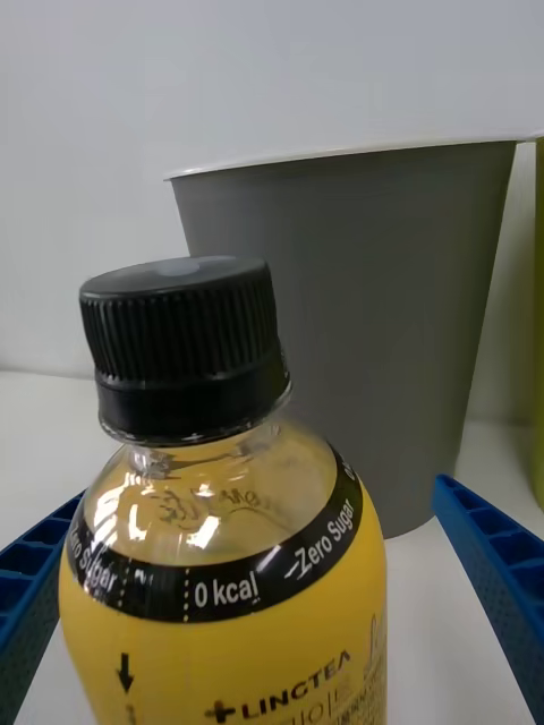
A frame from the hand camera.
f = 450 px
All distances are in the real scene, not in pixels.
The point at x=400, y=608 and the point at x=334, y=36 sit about 377 millimetres from each other.
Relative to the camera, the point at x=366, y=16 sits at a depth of 306 millimetres.
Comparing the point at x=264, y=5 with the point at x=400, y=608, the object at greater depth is the point at x=264, y=5.
